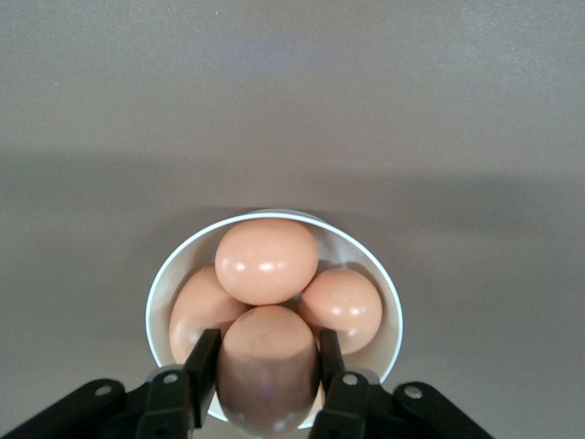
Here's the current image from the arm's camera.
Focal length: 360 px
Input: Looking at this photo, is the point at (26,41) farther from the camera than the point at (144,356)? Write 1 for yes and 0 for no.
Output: 0
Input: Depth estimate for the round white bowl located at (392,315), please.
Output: About 172 mm.
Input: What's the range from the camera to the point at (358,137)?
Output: About 178 mm.
